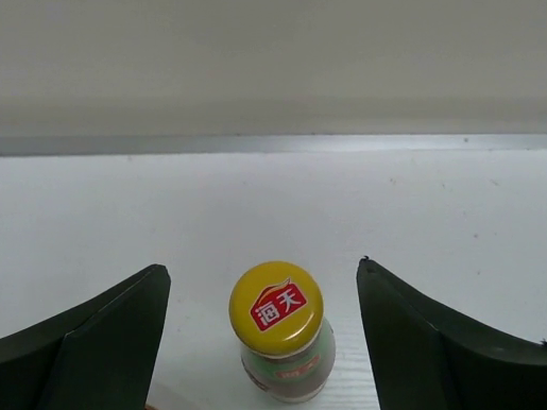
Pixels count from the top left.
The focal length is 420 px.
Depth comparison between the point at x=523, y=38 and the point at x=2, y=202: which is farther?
the point at x=2, y=202
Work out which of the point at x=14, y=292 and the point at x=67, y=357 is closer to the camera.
the point at x=67, y=357
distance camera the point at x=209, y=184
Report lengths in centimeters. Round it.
approx. 39 cm
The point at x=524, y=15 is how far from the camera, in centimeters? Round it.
approx. 28 cm
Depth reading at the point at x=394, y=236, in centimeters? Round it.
approx. 35 cm
